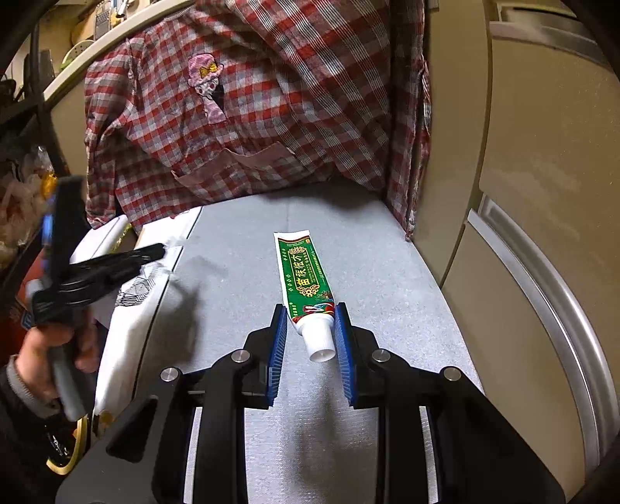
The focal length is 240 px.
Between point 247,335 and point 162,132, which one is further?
point 162,132

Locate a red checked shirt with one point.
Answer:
[248,116]

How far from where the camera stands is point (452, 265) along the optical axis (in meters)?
0.232

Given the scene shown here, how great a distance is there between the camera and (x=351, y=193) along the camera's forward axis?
0.442 m

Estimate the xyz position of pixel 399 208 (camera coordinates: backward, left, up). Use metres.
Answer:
(-0.352, -0.141, 0.072)

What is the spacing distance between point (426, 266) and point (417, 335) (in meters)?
0.105

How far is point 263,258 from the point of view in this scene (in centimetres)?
34.6

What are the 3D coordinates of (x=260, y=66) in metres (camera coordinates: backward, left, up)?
(-0.276, 0.075, 0.287)

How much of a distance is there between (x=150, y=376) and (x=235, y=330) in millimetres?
132

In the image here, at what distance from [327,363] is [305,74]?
0.310 m

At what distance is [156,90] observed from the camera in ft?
1.094

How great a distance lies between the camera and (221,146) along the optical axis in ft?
1.390

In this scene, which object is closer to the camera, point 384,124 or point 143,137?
point 384,124

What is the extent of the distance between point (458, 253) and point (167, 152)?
0.551 meters

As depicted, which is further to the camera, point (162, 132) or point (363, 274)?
point (162, 132)

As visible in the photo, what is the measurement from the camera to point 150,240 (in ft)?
1.341

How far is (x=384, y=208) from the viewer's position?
0.392 meters

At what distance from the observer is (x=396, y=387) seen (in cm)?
6.3
